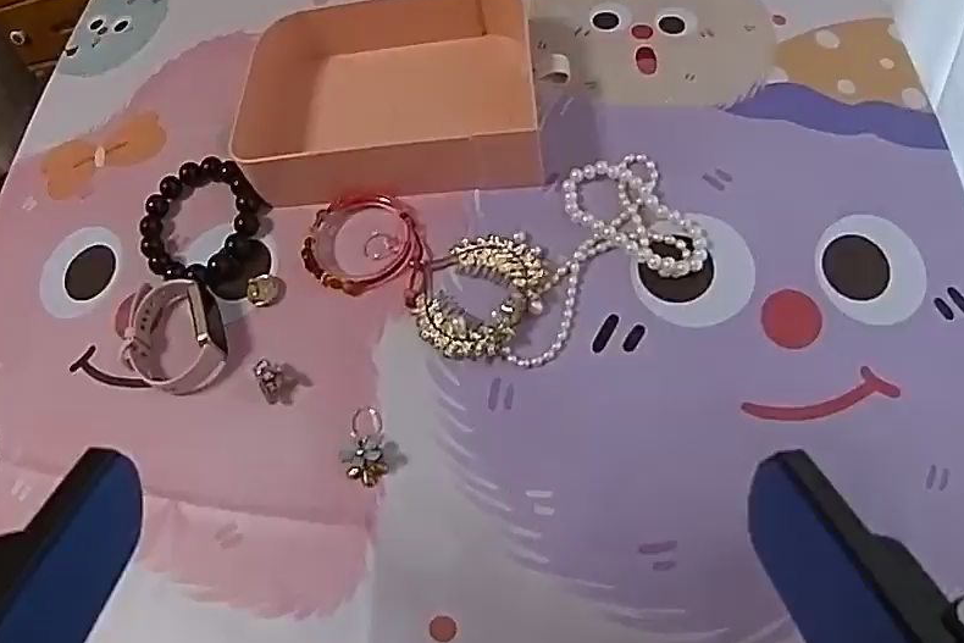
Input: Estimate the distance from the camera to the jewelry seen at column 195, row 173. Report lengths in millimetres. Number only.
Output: 464
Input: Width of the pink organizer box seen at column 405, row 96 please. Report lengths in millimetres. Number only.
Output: 186
